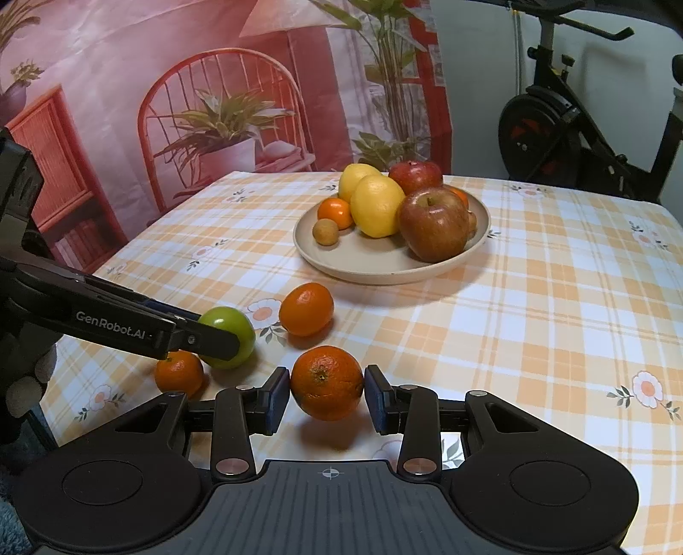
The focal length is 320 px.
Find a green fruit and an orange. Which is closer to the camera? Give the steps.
Green fruit: at (229, 319), depth ≈ 21.1 cm
Orange: at (325, 382), depth ≈ 13.3 cm
Comparison: 13.3 < 21.1
Closer: orange
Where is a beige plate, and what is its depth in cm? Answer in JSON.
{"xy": [359, 259], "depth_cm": 29.6}
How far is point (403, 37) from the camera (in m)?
0.670
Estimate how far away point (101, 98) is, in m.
0.466
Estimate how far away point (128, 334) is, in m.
0.123
